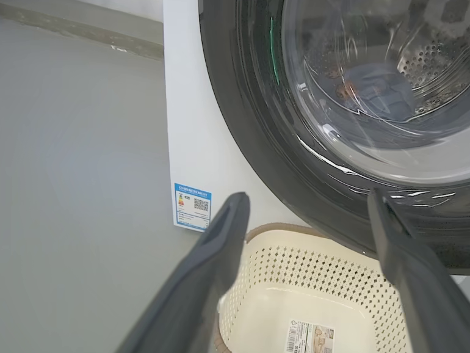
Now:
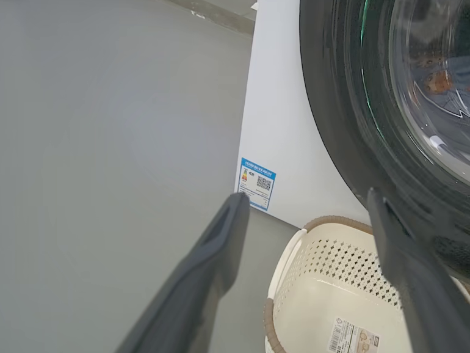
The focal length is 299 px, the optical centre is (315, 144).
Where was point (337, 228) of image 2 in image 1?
[277, 235]
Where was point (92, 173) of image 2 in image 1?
[17, 225]
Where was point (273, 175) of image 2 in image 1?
[208, 195]
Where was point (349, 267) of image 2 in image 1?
[296, 270]
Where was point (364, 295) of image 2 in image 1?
[316, 293]
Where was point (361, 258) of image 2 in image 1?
[305, 259]
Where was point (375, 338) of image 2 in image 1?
[330, 331]
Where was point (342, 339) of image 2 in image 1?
[298, 339]
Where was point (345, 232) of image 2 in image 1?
[287, 237]
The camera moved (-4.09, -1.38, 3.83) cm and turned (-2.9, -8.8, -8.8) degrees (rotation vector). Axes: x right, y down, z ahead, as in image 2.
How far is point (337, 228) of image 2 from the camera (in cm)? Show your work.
Match in image 1: (277, 235)
Lens distortion: small
Corrected for the turn = (277, 235) rotated by (2.9, 8.8, 8.8) degrees = (311, 215)
Shift in x = 311 - 337 = -26 px
Pixels from centre = 311 - 315 = -4 px
Depth = (focal length · move right - pixels from centre · move ahead) / shift = (299 · (-4.09) - (-4) · 3.83) / (-26) = (-1222.91 - (-15.32)) / (-26) = -1207.59 / (-26) = 46.4 cm
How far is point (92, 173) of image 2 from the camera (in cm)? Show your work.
Match in image 1: (17, 225)
Lens distortion: too large to triangulate
Estimated depth ≈ 56.1 cm
